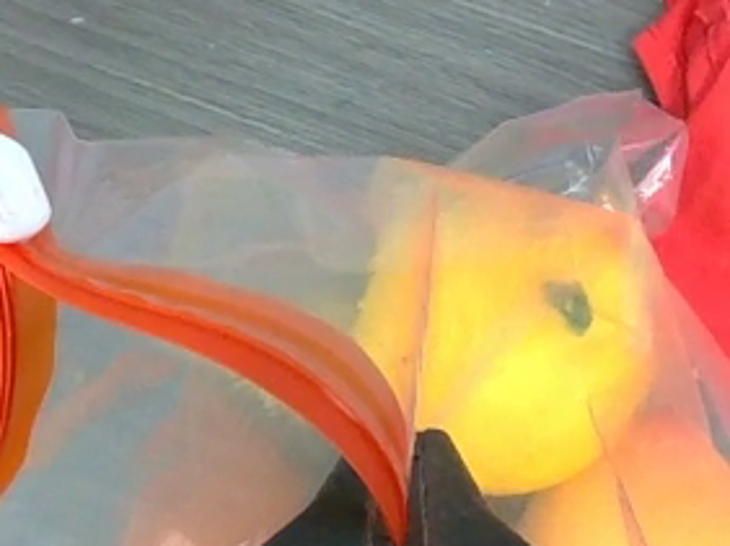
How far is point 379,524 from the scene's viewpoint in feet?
0.340

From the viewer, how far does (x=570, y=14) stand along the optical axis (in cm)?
35.8

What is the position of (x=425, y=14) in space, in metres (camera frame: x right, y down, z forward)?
(0.022, -0.090, 0.360)

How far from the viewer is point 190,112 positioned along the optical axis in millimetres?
358

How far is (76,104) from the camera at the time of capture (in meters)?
0.360

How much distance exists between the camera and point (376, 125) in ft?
1.163

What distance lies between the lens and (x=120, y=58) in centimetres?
36.2

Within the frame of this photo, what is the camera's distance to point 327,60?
0.359 metres

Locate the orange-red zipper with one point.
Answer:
(200, 332)

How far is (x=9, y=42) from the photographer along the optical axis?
365 mm

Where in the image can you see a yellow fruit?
(524,342)

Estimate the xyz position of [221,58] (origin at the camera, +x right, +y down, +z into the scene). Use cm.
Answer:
(-5.0, -7.4, 36.1)
